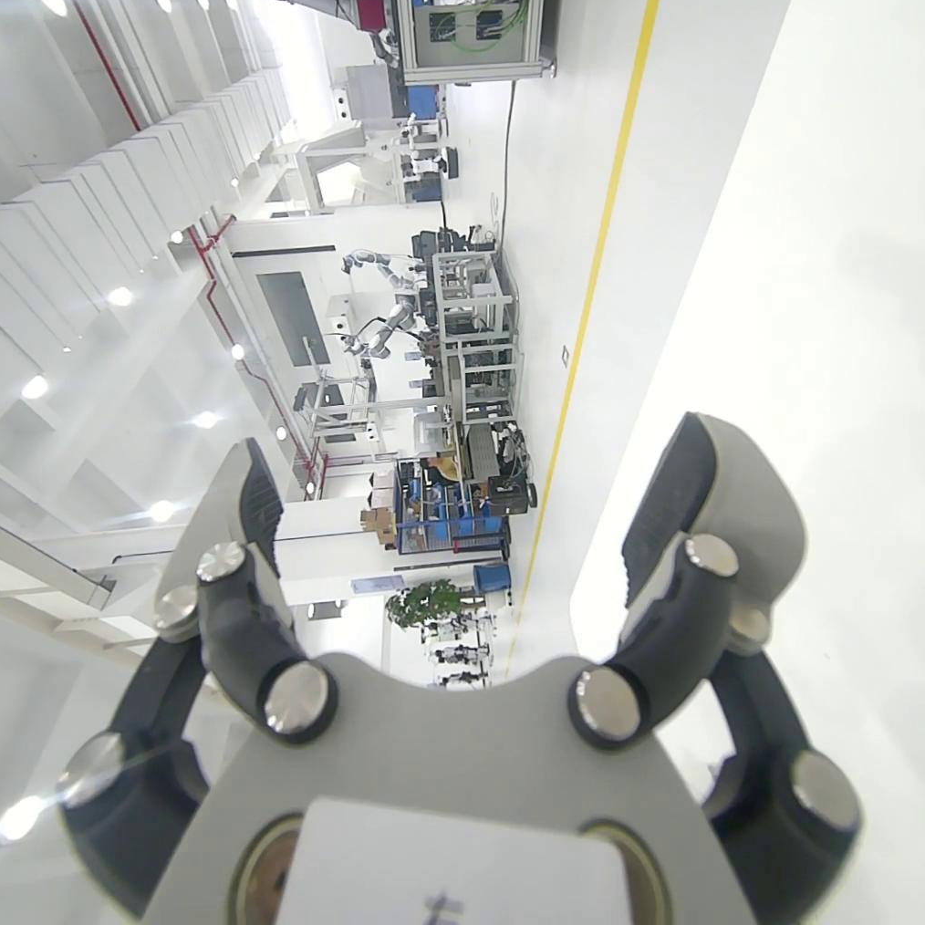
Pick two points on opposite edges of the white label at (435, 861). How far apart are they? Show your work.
Physical span ≈ 3.5 cm
Edge pixels: (293, 861), (621, 861)
Span in pixels = 621 - 293 = 328 px
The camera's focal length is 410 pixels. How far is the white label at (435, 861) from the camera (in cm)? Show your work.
Distance from the camera = focal length * physical span / span in pixels = 410 * 3.5 / 328 = 4.4 cm
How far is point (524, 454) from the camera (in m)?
4.326
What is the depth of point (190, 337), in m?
5.679
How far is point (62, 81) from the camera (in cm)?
369.0
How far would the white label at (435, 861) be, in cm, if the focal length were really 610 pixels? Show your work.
Distance from the camera = focal length * physical span / span in pixels = 610 * 3.5 / 328 = 6.5 cm
